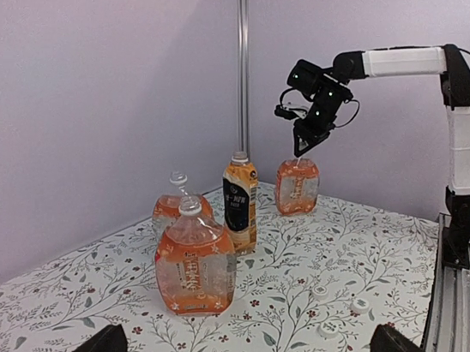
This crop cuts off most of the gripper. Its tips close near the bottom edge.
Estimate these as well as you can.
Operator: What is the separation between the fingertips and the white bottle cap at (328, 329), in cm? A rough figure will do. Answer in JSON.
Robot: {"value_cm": 35}
